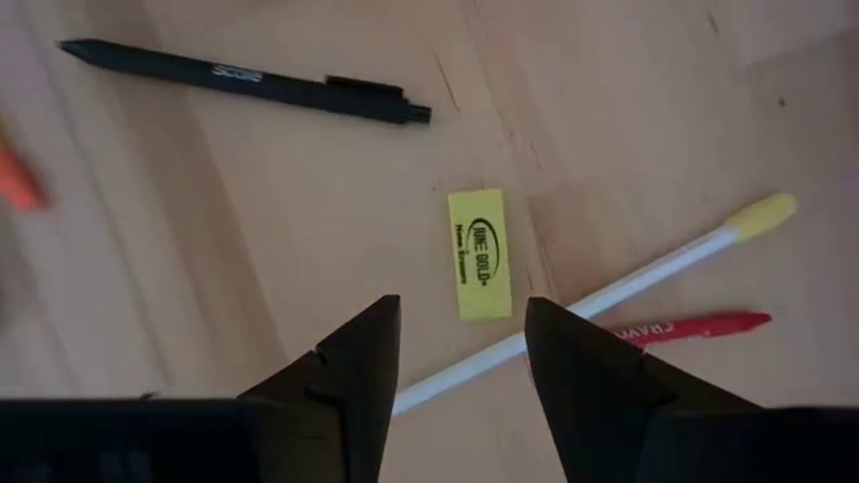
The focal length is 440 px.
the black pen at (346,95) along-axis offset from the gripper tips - 74 mm
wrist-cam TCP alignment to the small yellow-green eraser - 7 mm to the right, 5 mm up
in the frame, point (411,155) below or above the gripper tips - above
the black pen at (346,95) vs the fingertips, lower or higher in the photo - higher
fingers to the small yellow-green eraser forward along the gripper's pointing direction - 59 mm
